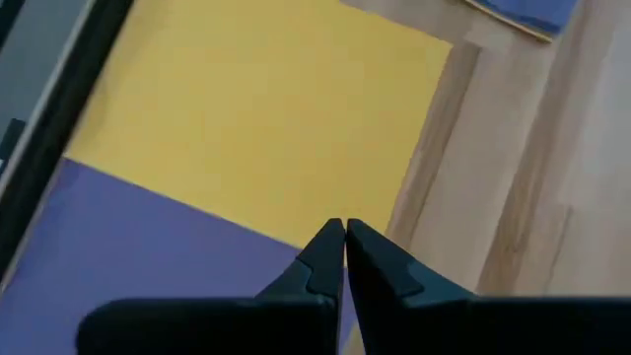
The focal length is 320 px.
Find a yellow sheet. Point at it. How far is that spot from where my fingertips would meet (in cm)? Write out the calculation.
Where the fingertips would meet: at (347, 236), depth ≈ 11.0 cm
Yellow sheet: at (257, 107), depth ≈ 30.2 cm
Ahead = object depth - fingertip depth = 30.2 - 11.0 = 19.2 cm
Right of the fingertips ≈ -6.7 cm
Down from the fingertips ≈ -8.8 cm
Straight-line distance = sqrt(ahead^2 + right^2 + down^2) = sqrt(19.2^2 + (-6.7)^2 + (-8.8)^2) = 22.2 cm
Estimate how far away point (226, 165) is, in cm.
29.7
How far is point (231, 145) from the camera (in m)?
0.299
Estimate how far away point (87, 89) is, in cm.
30.2
